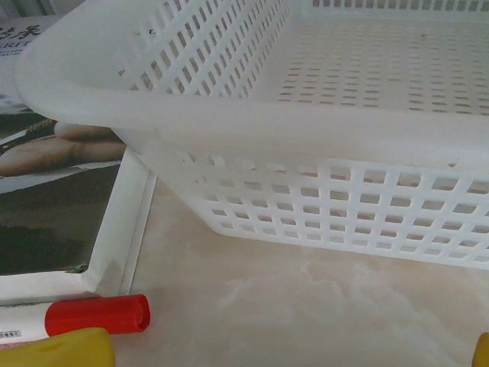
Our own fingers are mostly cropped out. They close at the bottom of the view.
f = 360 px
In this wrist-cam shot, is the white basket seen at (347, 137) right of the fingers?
yes
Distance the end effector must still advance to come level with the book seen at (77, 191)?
Still 3.3 in.
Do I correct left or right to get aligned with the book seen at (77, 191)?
Left, that's it.
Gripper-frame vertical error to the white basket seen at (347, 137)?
It's 2.1 in up in the gripper's frame.
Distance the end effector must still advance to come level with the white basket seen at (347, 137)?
I'd say 0.4 in.
